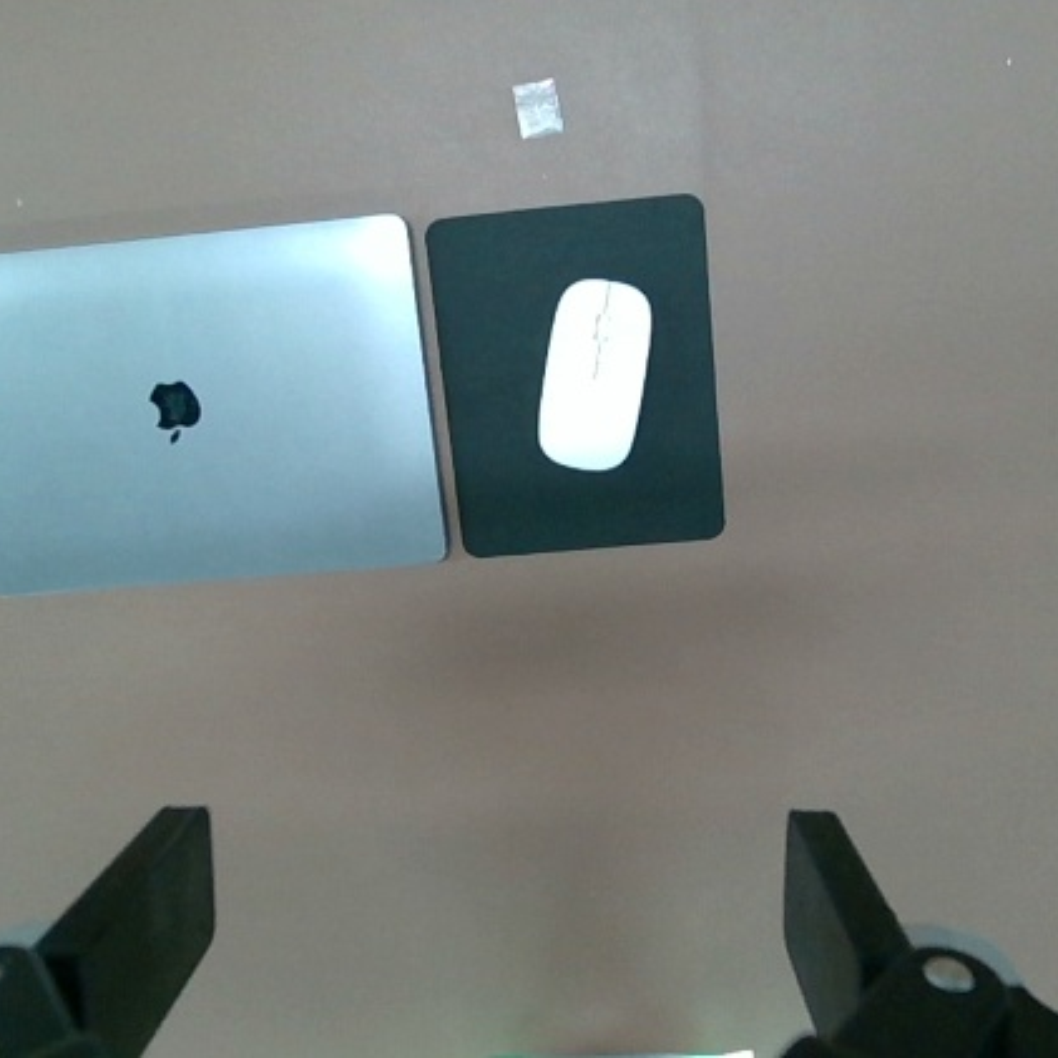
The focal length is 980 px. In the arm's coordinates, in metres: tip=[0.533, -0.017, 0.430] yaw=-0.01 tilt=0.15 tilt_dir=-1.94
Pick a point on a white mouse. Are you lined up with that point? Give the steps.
White mouse: pixel (596, 355)
Where the gripper would land: (585, 402)
Error right in the picture ≈ 0.008 m
Error up in the picture ≈ 0.028 m
Picture right, in the arm's axes = (cos(yaw), sin(yaw)) = (cos(-0.01), sin(-0.01)) = (1.000, -0.010)
Picture up, in the arm's axes = (-sin(yaw), cos(yaw)) = (0.010, 1.000)
Move = error right × picture right + error up × picture up = 0.008 × (1.000, -0.010) + 0.028 × (0.010, 1.000) = (0.008, 0.028) m
New position = tip + move = (0.533, -0.017) + (0.008, 0.028) = (0.541, 0.011) m
Length of the move = √(0.008² + 0.028²) = 0.029 m
Lined up (within 0.02 m)? 0.029 ≥ 0.02, so no
